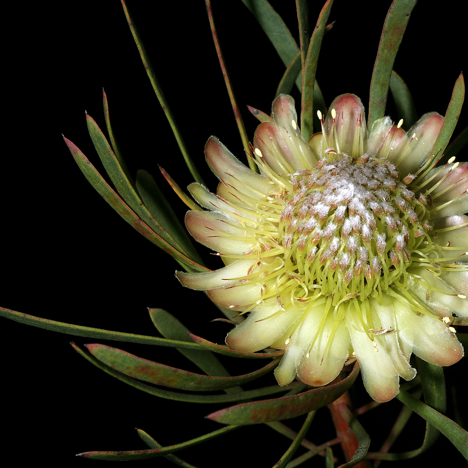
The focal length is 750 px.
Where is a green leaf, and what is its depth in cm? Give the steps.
Pixel: (179, 395)
Opposite edges: (76, 351), (295, 386)
Size in pixels = sqrt((295 - 76)**2 + (386 - 351)**2) = 222 px
Actual size ~ 3.1 cm
Distance from the camera = focal length * actual size / size in pixels = 750 * 3.1 / 222 = 10.5 cm
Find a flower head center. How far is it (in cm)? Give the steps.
Pixel: (351, 226)
Opposite edges: (346, 297), (354, 158)
Size in pixels = sqrt((354 - 346)**2 + (297 - 158)**2) = 139 px
Actual size ~ 2.0 cm
Distance from the camera = focal length * actual size / size in pixels = 750 * 2.0 / 139 = 10.8 cm
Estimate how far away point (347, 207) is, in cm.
10.8
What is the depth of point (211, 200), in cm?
11.9
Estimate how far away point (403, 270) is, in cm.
11.2
